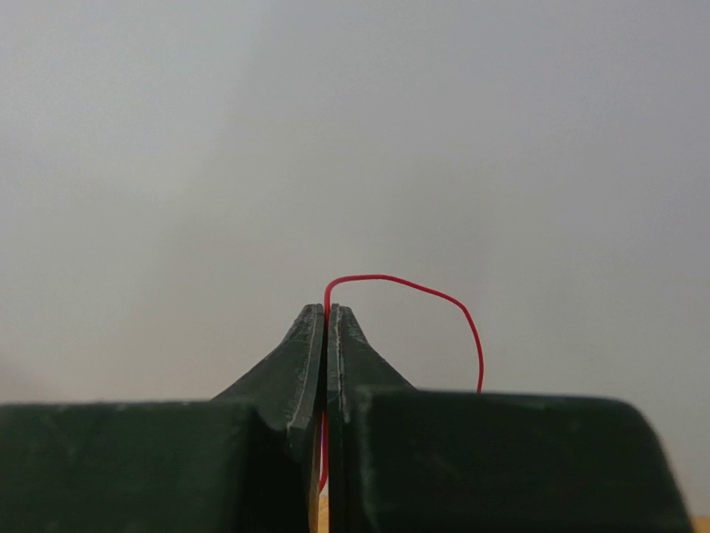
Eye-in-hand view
The surface at <364, 242> appears at a camera distance of 368 millimetres.
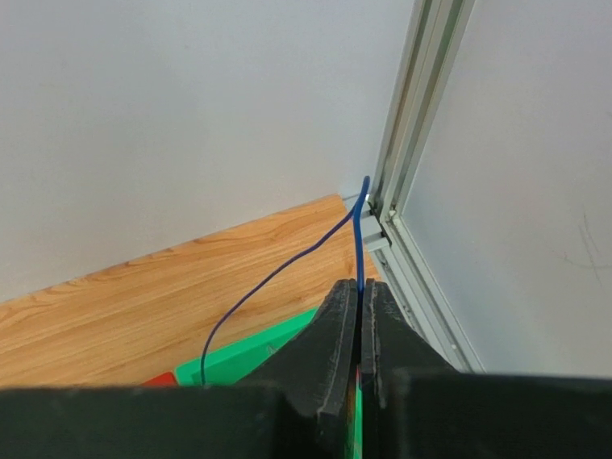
The surface at <247, 434> appears at a camera distance of 34 millimetres.
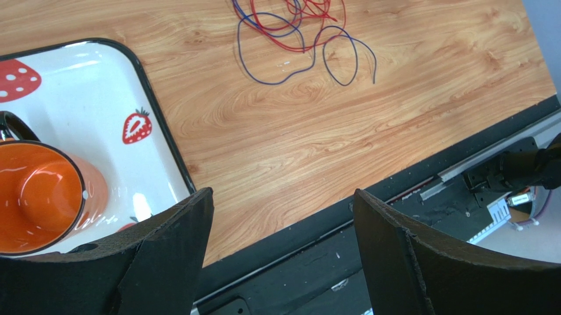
The surface at <541, 176> appears at a camera distance of 438 millimetres.
